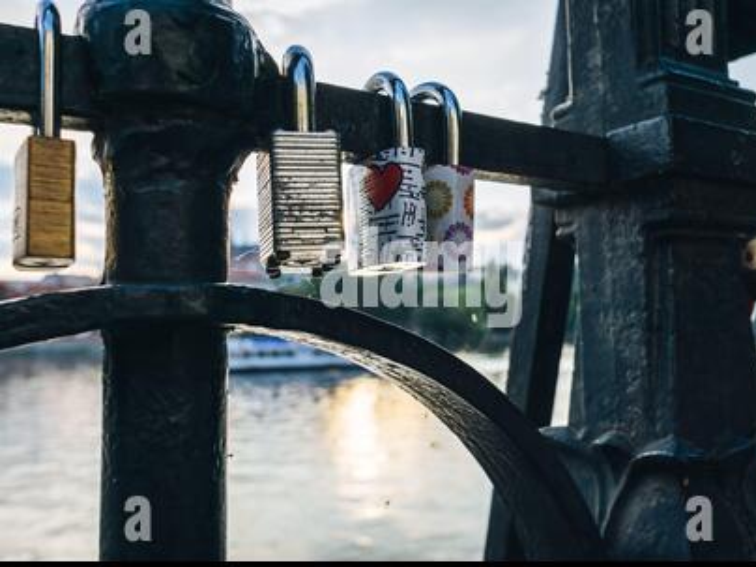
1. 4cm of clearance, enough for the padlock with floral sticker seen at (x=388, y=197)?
Yes.
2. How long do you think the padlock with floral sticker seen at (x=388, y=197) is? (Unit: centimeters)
About 7.2cm.
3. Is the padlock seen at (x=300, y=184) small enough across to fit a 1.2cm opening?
No.
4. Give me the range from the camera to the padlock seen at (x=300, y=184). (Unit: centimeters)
Looks like 40.6cm.
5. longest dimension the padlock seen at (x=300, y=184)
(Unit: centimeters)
close to 7.5cm
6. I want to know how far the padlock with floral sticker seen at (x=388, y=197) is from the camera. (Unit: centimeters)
Approximately 44.3cm.
